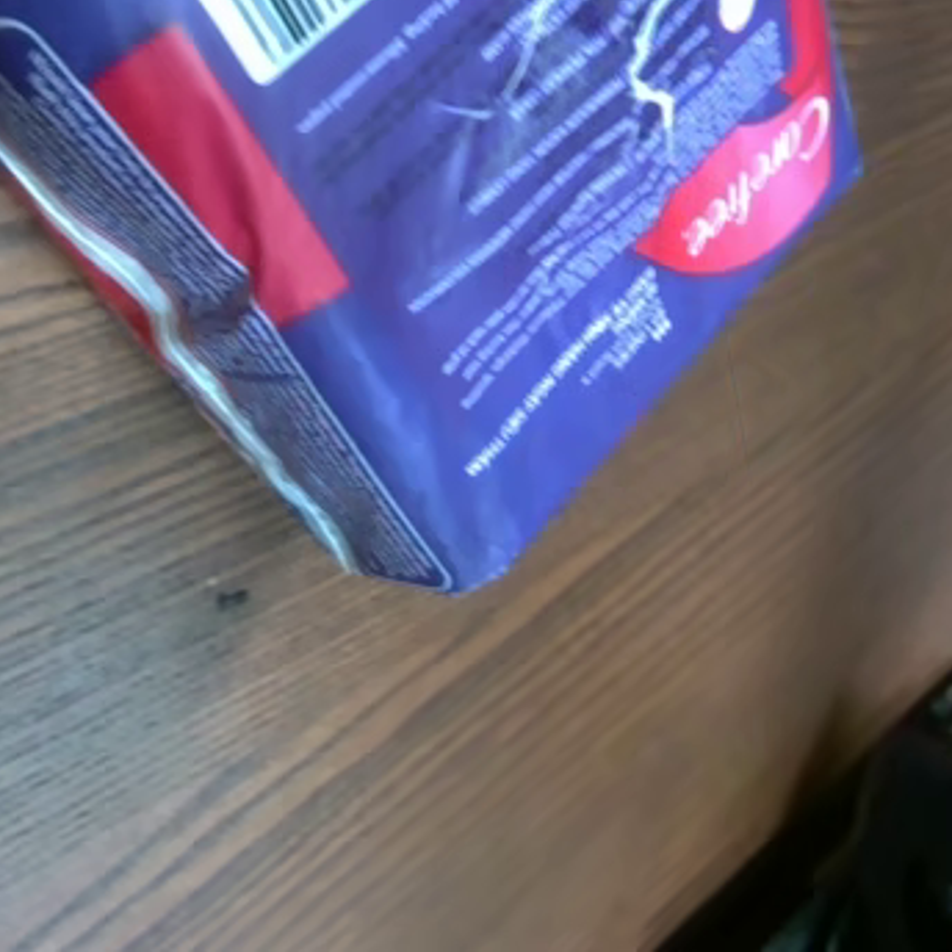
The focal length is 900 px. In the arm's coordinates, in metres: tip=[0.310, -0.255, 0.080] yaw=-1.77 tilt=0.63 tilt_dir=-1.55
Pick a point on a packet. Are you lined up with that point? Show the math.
Packet: at (422, 186)
Going straight down, the gripper lands at: (86, 509)
Error right in the picture ≈ 0.031 m
Error up in the picture ≈ 0.058 m
Picture right, in the arm's axes = (cos(yaw), sin(yaw)) = (cos(-1.77), sin(-1.77)) = (-0.198, -0.980)
Picture up, in the arm's axes = (-sin(yaw), cos(yaw)) = (0.980, -0.198)
Move = error right * picture right + error up * picture up = 0.031 * (-0.198, -0.980) + 0.058 * (0.980, -0.198) = (0.051, -0.042) m
Goal = tip + move = (0.310, -0.255) + (0.051, -0.042) = (0.361, -0.297) m
Distance to move = sqrt(0.051^2 + (-0.042)^2) = 0.066 m
Lined up (within 0.02 m)? 0.066 >= 0.02, so no
